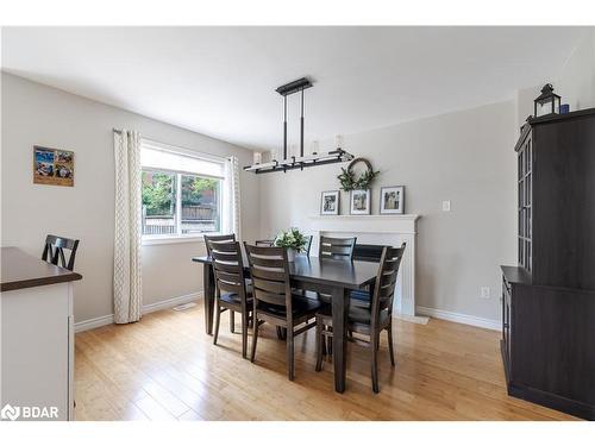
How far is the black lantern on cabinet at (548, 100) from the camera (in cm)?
195.3
